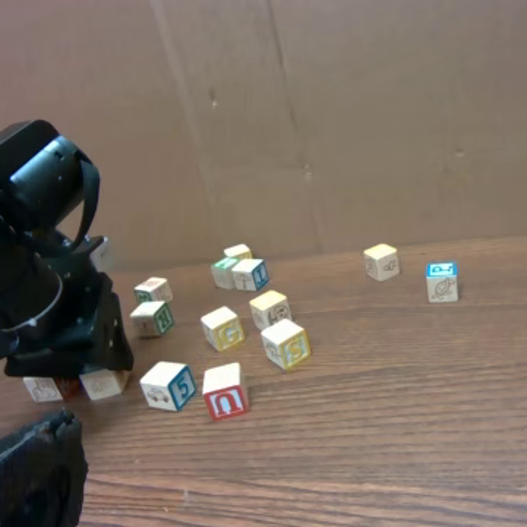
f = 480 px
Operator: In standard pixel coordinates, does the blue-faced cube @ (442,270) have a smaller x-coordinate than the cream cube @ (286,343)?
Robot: no
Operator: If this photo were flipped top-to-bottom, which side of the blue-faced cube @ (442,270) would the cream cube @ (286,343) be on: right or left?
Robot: left
